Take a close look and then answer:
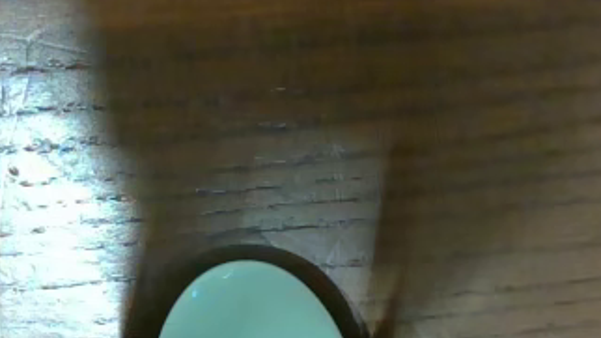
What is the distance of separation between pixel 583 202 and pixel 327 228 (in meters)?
0.033

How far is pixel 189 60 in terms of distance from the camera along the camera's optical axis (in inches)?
2.67

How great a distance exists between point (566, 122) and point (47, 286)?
0.235ft

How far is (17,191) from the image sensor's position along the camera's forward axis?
7.5 centimetres

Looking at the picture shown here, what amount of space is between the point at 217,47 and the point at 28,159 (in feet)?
0.092

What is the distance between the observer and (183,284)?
0.085 meters

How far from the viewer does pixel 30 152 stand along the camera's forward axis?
0.072 meters

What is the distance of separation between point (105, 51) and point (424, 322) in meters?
0.059

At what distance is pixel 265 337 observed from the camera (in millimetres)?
82

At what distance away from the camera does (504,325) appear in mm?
93

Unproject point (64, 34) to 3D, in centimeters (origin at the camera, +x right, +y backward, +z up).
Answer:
(-2.6, -6.5, 1.5)

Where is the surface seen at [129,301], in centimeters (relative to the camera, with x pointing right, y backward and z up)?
(-2.5, -8.6, -1.9)

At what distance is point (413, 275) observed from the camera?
8.6 centimetres

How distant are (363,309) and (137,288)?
0.033 m

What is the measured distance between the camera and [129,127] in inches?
2.82

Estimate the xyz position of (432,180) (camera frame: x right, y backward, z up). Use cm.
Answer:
(1.6, -7.8, -0.1)

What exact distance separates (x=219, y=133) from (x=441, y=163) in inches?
1.09

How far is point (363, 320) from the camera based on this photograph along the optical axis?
90mm
